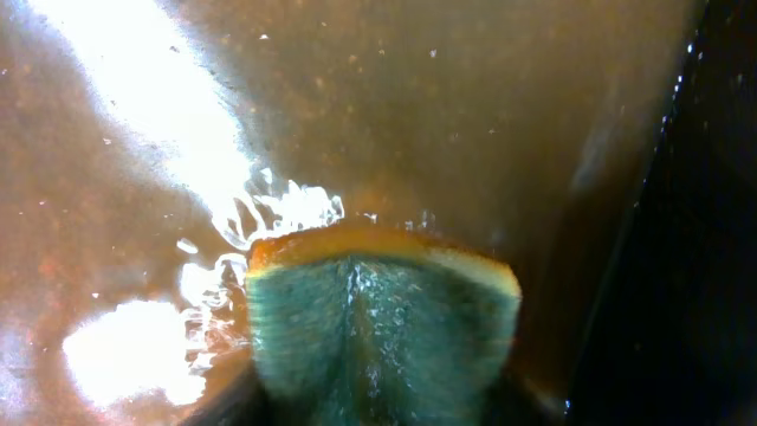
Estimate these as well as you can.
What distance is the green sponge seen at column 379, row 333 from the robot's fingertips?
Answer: The green sponge seen at column 379, row 333 is 0.7 cm away.
